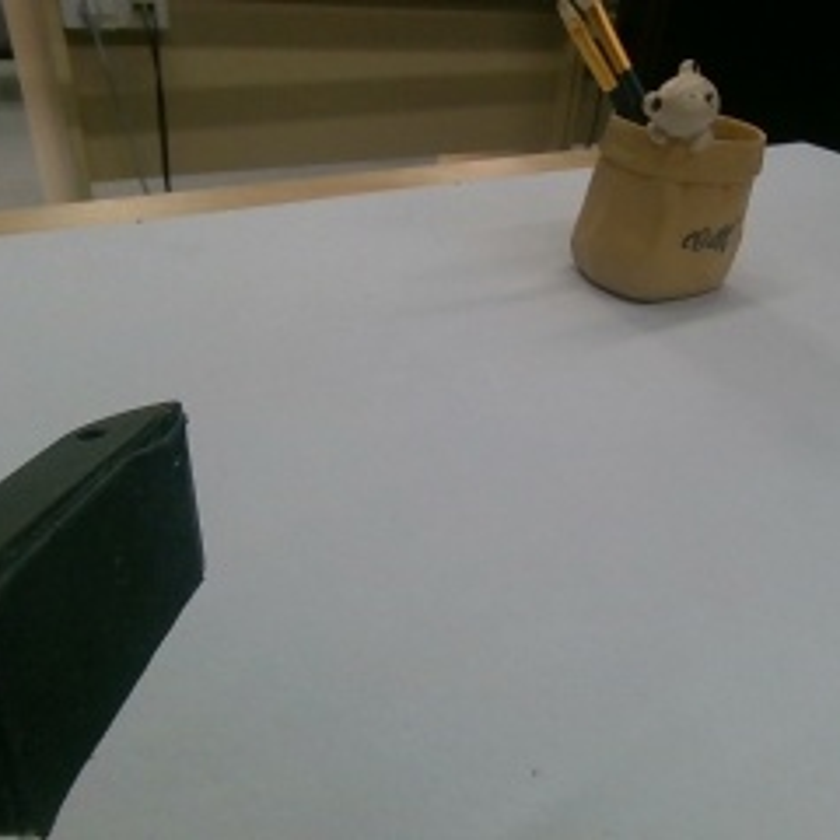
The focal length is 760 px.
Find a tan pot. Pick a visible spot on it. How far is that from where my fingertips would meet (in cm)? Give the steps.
Where the fingertips would meet: pixel (557, 470), depth ~ 11.4 cm
Tan pot: pixel (659, 222), depth ~ 34.8 cm
Forward = object depth - fingertip depth = 34.8 - 11.4 = 23.4 cm
Right of the fingertips ~ 6.7 cm
Down from the fingertips ~ -9.8 cm
Total distance = sqrt(forward**2 + right**2 + down**2) = sqrt(23.4**2 + 6.7**2 + (-9.8)**2) = 26.2 cm
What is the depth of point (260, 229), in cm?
39.8
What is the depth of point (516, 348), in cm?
32.0
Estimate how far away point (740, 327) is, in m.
0.361
